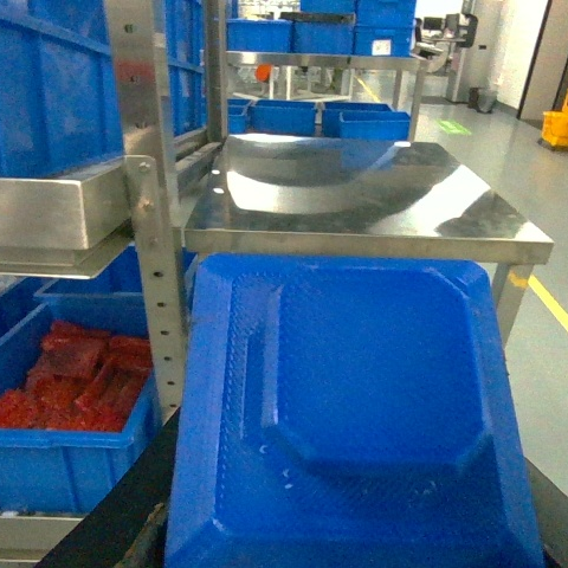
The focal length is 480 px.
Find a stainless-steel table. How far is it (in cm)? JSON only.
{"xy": [369, 224], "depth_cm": 74.8}
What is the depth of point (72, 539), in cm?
6.3
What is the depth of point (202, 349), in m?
0.064
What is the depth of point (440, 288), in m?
0.068
